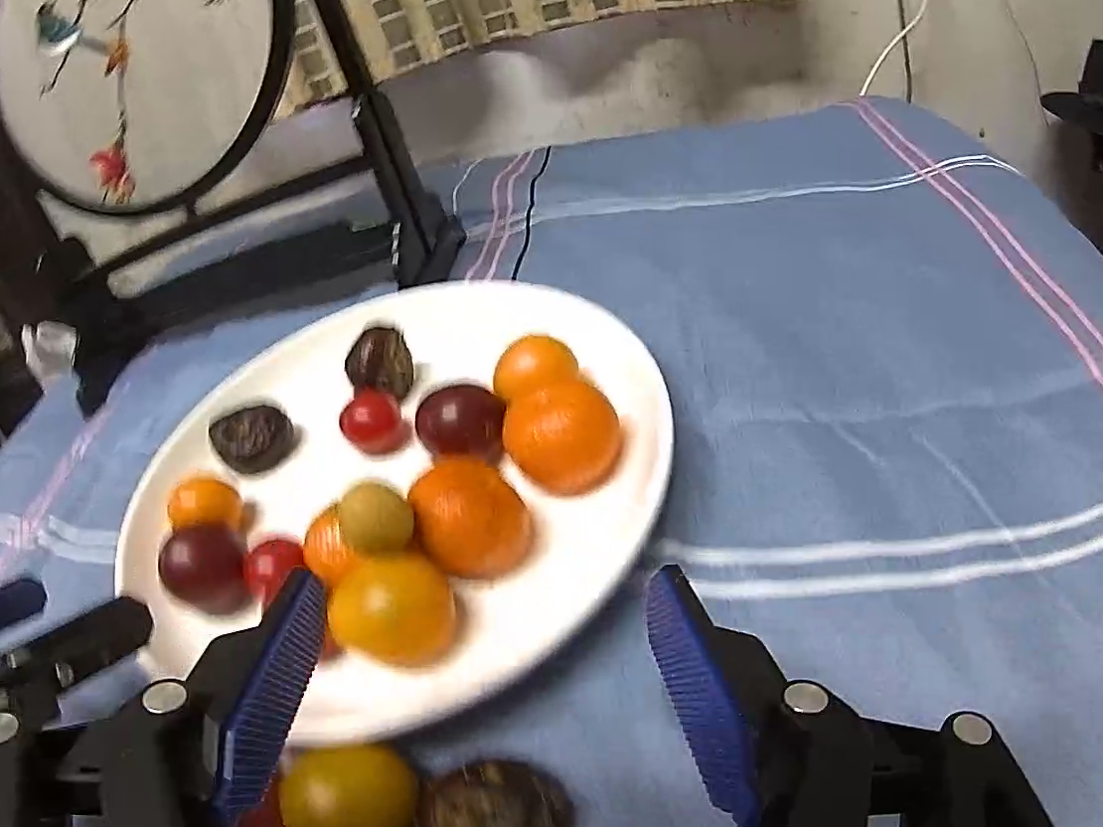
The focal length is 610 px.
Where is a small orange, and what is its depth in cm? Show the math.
Position in the image: (537, 360)
Endpoints: (493, 378), (569, 349)
Size in pixels = √((569 − 493)² + (378 − 349)²) = 81 px
True size ≈ 3.5 cm
Distance = focal length × true size / size in pixels = 610 × 3.5 / 81 = 26.4 cm
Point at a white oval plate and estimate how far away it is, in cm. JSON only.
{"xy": [460, 329], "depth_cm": 33.0}
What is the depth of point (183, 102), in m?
0.36
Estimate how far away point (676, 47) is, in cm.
84.1
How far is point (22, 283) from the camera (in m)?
1.21
